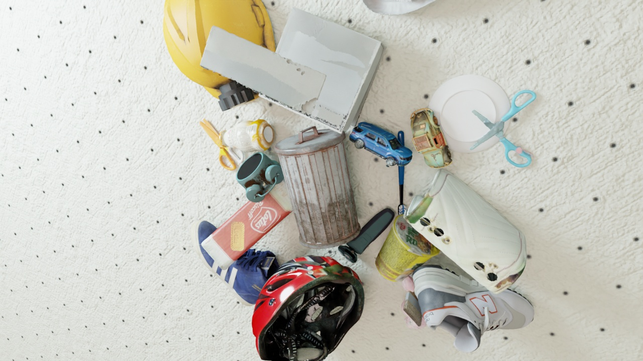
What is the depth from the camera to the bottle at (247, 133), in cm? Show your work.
Edge pixels: (221, 138), (274, 134)
Actual size parallel to the image plane ≈ 10.7 cm
Size in pixels = sqrt((274 - 221)^2 + (138 - 134)^2) = 53 px
Focal length ≈ 460 px
Depth = focal length * actual size / size in pixels = 460 * 10.7 / 53 = 92.9 cm
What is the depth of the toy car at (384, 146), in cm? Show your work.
Edge pixels: (353, 128), (410, 161)
Actual size parallel to the image plane ≈ 11.7 cm
Size in pixels = sqrt((410 - 353)^2 + (161 - 128)^2) = 66 px
Depth = focal length * actual size / size in pixels = 460 * 11.7 / 66 = 81.5 cm
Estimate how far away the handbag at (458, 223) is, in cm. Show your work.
Edge pixels: (415, 195), (517, 280)
Actual size parallel to the image plane ≈ 22.6 cm
Size in pixels = sqrt((517 - 415)^2 + (280 - 195)^2) = 133 px
Depth = focal length * actual size / size in pixels = 460 * 22.6 / 133 = 78.2 cm
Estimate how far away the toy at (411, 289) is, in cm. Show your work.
Edge pixels: (403, 279), (417, 329)
Actual size parallel to the image plane ≈ 10.3 cm
Size in pixels = sqrt((417 - 403)^2 + (329 - 279)^2) = 52 px
Depth = focal length * actual size / size in pixels = 460 * 10.3 / 52 = 91.1 cm
